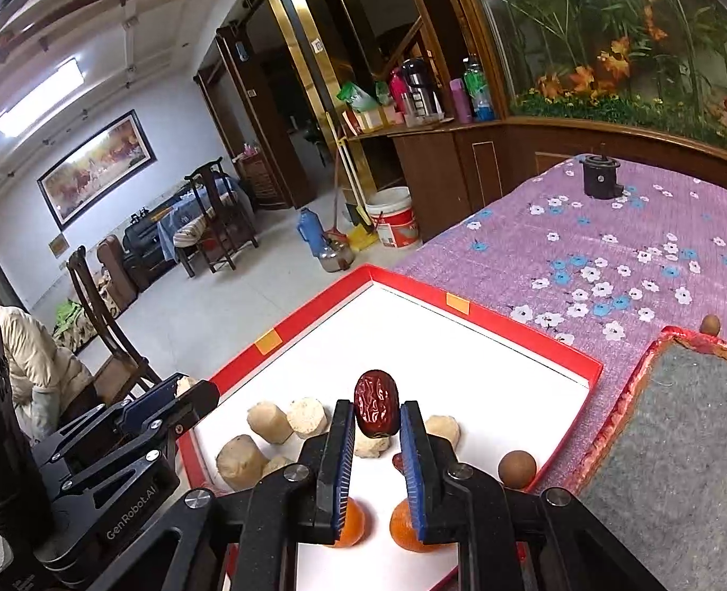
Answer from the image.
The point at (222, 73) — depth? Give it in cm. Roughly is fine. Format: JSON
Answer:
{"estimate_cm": 344}
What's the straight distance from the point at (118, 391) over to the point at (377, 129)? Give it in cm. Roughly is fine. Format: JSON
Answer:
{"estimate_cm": 192}
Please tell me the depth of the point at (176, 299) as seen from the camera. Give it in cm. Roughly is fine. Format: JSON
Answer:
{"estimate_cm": 293}
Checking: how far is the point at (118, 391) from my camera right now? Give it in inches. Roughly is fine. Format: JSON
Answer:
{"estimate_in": 38}
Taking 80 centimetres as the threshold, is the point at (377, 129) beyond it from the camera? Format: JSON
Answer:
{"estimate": true}
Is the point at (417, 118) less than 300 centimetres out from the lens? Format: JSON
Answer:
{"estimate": true}
